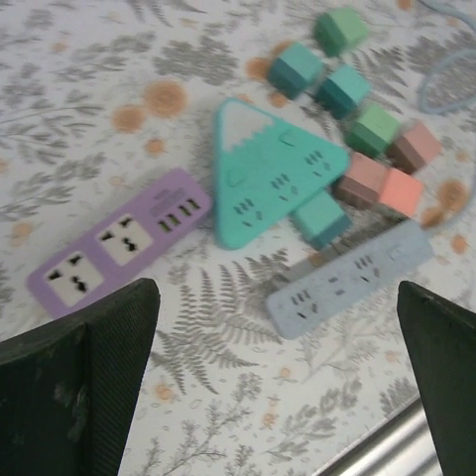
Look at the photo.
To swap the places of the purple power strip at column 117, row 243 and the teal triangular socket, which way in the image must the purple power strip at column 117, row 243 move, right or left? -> right
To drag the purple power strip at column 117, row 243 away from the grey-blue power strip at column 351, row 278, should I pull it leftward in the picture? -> yes
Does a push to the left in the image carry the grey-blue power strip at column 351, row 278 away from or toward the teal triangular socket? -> toward
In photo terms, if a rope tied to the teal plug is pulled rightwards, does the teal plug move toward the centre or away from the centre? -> away from the centre
